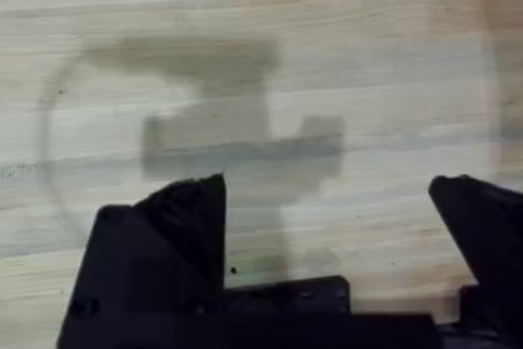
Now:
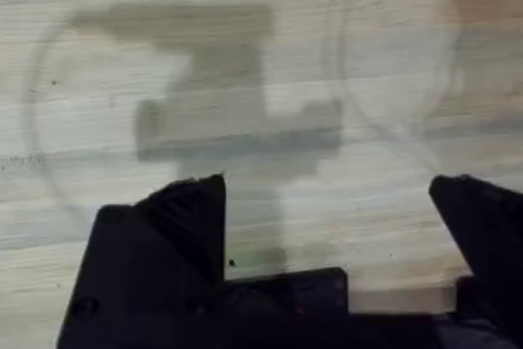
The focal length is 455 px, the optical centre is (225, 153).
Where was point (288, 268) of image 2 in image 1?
[290, 276]
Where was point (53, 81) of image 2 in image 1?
[59, 91]
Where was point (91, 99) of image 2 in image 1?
[97, 108]
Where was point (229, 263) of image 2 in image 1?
[231, 269]
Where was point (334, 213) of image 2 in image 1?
[335, 220]
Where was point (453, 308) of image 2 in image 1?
[457, 318]
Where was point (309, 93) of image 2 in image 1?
[308, 102]
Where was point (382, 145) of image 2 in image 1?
[381, 153]
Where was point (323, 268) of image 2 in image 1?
[325, 276]
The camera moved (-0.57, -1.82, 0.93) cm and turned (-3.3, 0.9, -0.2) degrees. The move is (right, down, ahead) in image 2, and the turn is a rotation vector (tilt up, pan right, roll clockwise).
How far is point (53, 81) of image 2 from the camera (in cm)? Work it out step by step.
Match in image 1: (59, 91)
Lens distortion: small
With the camera's turn undone = (59, 91) rotated by (3.3, -0.9, 0.2) degrees = (49, 63)
Disparity in y = 63 - 81 = -18 px
Pixels from centre = 63 - 153 = -90 px
Depth = (focal length × move down - pixels from centre × move ahead) / disparity = (455 × (-1.82) - (-90) × 0.93) / (-18) = (-828.1 - (-83.7)) / (-18) = -744.4 / (-18) = 41.4 cm
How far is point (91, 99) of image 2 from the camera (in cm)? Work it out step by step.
Match in image 1: (97, 108)
Lens distortion: small
With the camera's turn undone = (97, 108) rotated by (3.3, -0.9, 0.2) degrees = (88, 81)
Disparity in y = 81 - 99 = -18 px
Pixels from centre = 81 - 153 = -72 px
Depth = (focal length × move down - pixels from centre × move ahead) / disparity = (455 × (-1.82) - (-72) × 0.93) / (-18) = (-828.1 - (-66.96)) / (-18) = -761.14 / (-18) = 42.3 cm
